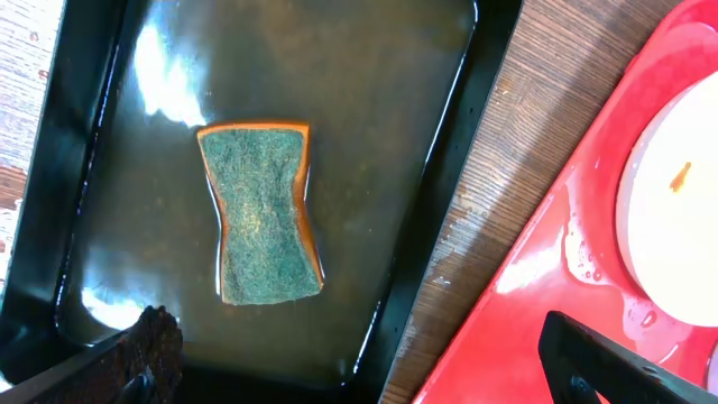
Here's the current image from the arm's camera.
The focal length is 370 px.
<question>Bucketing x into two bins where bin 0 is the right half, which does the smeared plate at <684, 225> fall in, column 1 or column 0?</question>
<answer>Column 0</answer>
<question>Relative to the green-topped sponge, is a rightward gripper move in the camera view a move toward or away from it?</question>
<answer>Away from</answer>
